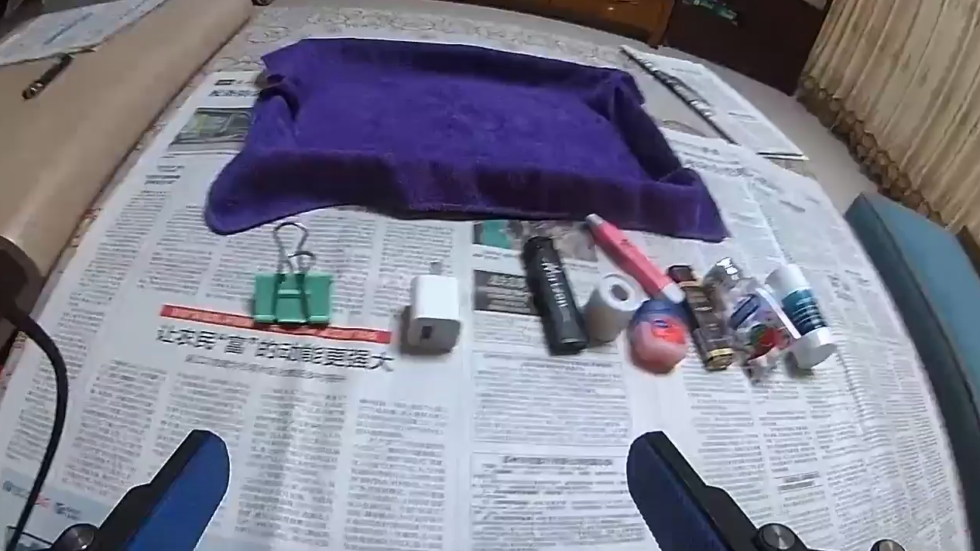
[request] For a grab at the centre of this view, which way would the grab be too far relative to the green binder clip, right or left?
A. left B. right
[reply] B
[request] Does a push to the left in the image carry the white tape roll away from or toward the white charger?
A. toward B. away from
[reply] A
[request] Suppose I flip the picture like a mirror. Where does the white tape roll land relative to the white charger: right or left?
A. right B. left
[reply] B
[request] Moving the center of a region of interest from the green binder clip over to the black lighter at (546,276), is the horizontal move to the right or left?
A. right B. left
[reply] A
